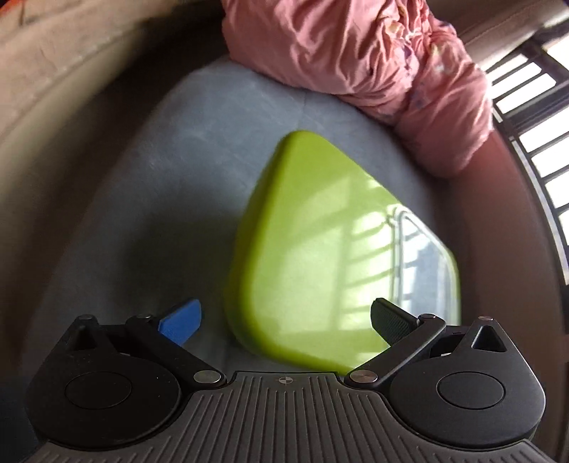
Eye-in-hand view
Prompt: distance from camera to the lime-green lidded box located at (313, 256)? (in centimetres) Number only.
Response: 20.8

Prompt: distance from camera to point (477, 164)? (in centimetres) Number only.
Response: 73.6

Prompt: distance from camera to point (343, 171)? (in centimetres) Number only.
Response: 27.0

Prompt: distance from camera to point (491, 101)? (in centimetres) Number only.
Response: 54.9

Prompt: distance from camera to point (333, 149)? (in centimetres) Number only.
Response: 27.5

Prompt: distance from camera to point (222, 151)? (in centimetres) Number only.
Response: 36.7

